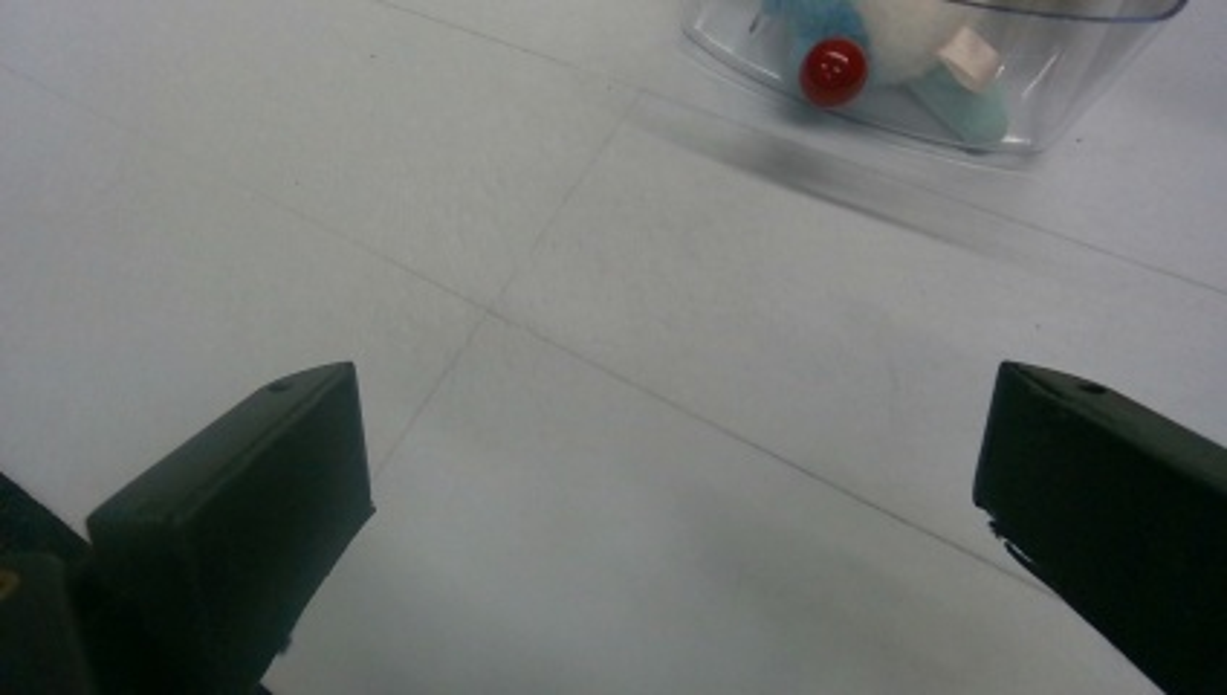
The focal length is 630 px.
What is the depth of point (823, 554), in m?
0.148
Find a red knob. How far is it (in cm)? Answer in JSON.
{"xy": [837, 65], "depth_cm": 16.0}
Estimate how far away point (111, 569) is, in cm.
5.6
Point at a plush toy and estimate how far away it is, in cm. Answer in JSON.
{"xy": [910, 44], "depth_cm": 16.9}
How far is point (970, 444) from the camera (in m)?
0.154
